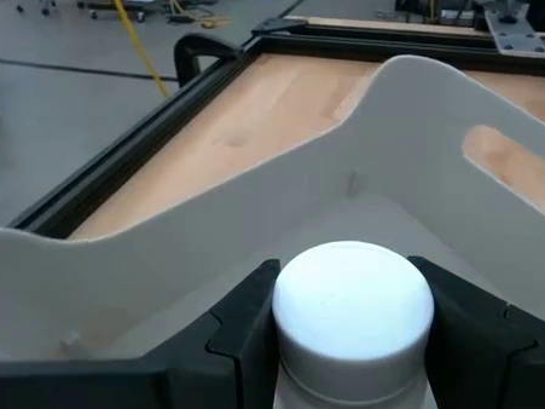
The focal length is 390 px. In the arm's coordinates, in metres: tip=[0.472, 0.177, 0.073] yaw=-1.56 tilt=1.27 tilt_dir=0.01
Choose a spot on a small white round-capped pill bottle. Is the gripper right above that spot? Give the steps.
Small white round-capped pill bottle: pixel (354, 306)
Going straight down, the gripper lands at: (330, 407)
Error right in the image ≈ 0.001 m
Error up in the image ≈ -0.024 m (as if seen from straight overhead; perspective puts the point's pixel above the landing spot)
Image right, in the arm's axes = (cos(yaw), sin(yaw)) = (cos(-1.56), sin(-1.56)) = (0.011, -1.000)
Image up, in the arm's axes = (-sin(yaw), cos(yaw)) = (1.000, 0.011)
Move = error right × image right + error up × image up = 0.001 × (0.011, -1.000) + (-0.024) × (1.000, 0.011) = (-0.024, -0.001) m
New position = tip + move = (0.472, 0.177) + (-0.024, -0.001) = (0.448, 0.176) m
Length of the move = √((-0.024)² + (-0.001)²) = 0.024 m
Lined up (within 0.02 m)? 0.024 ≥ 0.02, so no
